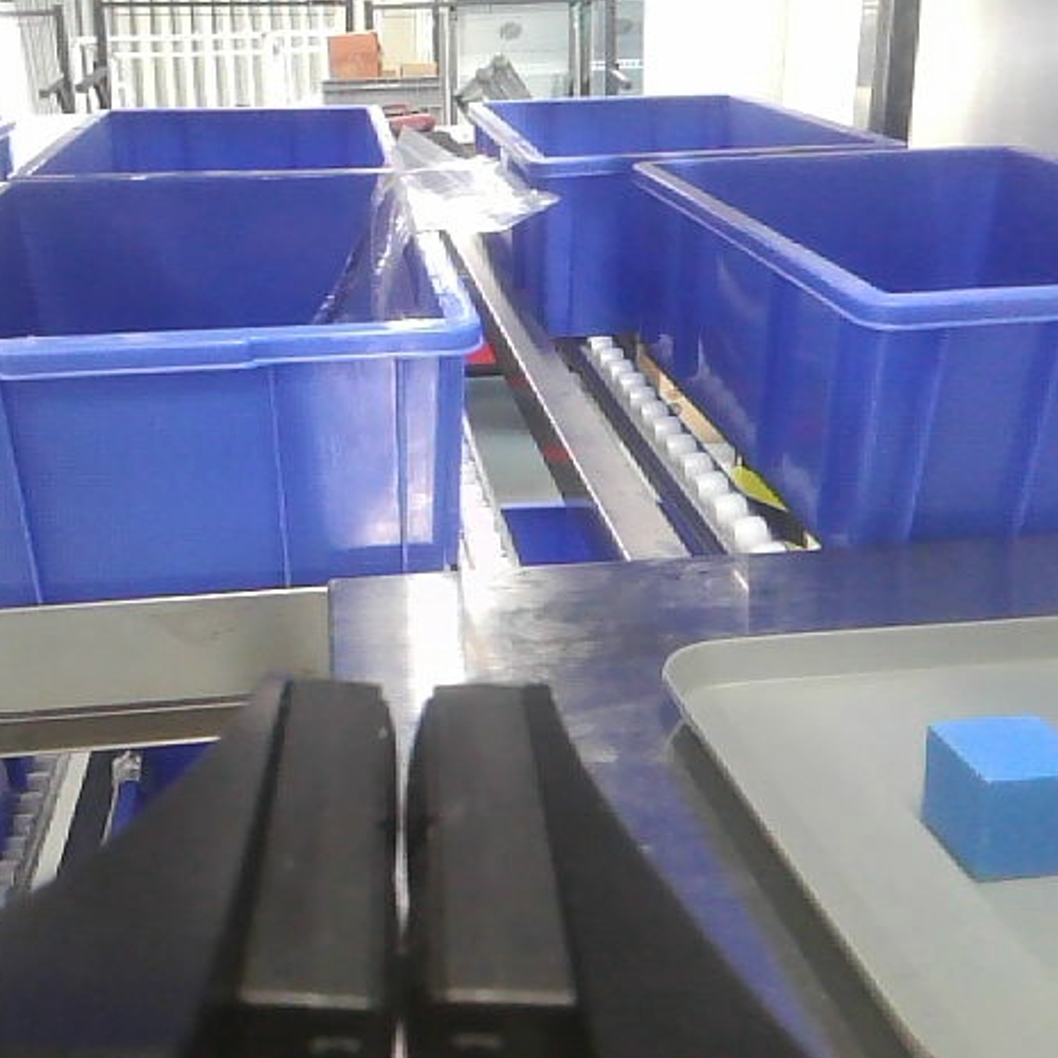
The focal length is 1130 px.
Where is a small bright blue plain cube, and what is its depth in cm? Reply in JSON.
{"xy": [1011, 792], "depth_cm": 32.8}
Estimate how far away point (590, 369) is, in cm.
103.9
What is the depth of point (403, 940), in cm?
8.1
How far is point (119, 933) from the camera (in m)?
0.07
